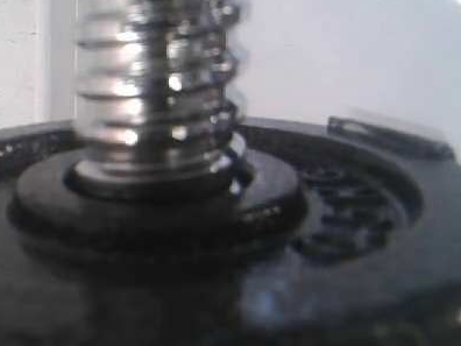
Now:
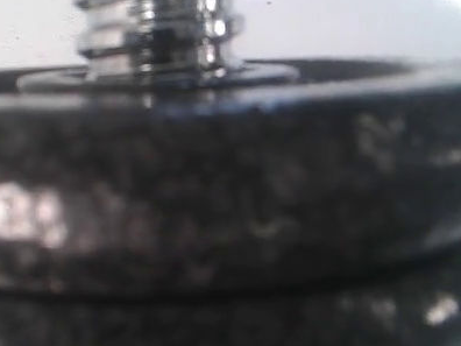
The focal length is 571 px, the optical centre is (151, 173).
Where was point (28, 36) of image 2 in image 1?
out of view
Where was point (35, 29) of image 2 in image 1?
out of view
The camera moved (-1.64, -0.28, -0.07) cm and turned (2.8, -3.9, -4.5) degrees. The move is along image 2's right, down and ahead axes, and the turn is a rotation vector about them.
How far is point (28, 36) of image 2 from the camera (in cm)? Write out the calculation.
Same point in image 1: out of view, so can't triangulate
Depth by eye ≈ 31.0 cm
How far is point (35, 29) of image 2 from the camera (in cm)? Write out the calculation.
Same point in image 1: out of view, so can't triangulate
Depth by eye ≈ 31.2 cm
